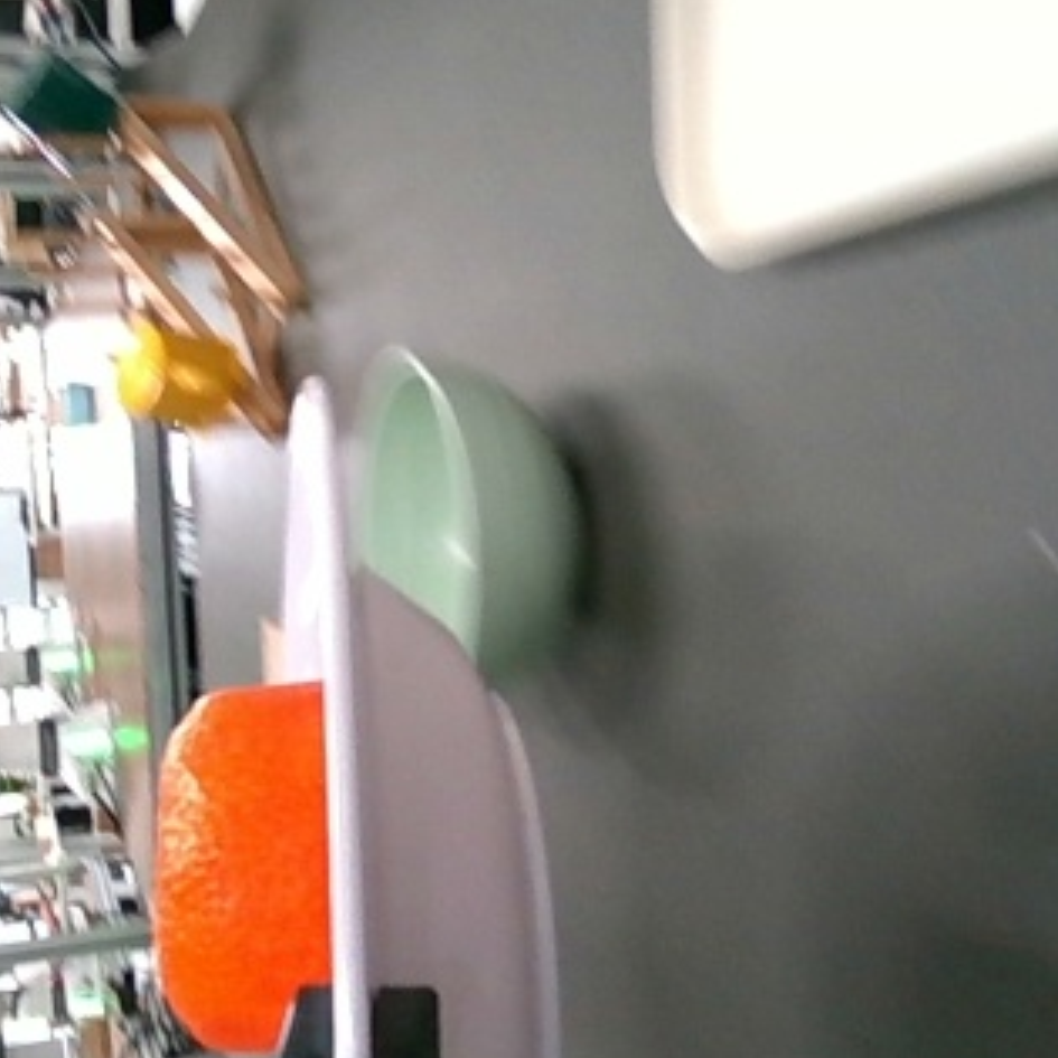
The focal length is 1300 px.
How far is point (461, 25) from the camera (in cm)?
54.2
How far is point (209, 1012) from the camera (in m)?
0.219
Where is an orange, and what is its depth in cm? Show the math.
Location: (240, 804)
Endpoints: (235, 691), (246, 1050)
Size in pixels = √((246 − 235)² + (1050 − 691)²) = 359 px
Actual size ≈ 6.2 cm
Depth = focal length × actual size ÷ size in pixels = 1300 × 6.2 ÷ 359 = 22.5 cm
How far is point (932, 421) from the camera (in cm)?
29.1
